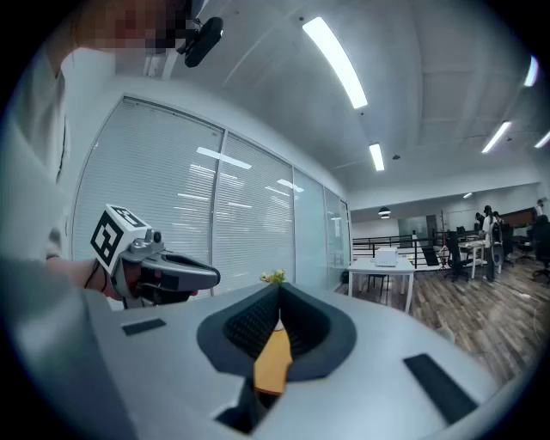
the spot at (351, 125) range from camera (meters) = 2.31
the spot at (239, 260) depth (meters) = 1.14
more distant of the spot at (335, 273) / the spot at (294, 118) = spot at (335, 273)
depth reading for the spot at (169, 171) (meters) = 0.80
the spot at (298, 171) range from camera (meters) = 2.07
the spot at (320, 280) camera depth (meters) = 2.22
